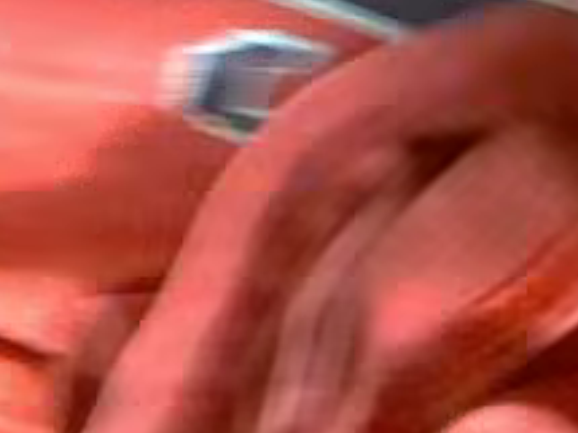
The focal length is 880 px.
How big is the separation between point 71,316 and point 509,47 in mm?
71

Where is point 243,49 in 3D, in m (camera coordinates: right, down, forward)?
(-0.006, -0.019, 0.101)

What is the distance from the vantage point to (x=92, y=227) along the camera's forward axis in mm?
126

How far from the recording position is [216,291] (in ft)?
0.358

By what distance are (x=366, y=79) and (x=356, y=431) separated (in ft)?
0.143

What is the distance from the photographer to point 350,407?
110 mm

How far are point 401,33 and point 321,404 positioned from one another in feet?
0.150

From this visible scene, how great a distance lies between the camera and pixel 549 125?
10.1 cm

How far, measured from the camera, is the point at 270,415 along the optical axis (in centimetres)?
11.1

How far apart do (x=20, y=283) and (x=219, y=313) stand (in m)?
0.037

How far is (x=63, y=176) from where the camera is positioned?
0.124 m

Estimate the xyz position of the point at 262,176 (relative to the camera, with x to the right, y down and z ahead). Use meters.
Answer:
(-0.004, -0.005, 0.105)

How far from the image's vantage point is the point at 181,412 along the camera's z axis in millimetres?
115

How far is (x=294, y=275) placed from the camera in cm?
10.7

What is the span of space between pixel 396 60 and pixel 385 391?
40 millimetres

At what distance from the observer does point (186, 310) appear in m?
0.111

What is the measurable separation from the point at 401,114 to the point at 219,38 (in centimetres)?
2.3

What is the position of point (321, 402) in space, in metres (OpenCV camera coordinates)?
(0.004, 0.023, 0.110)
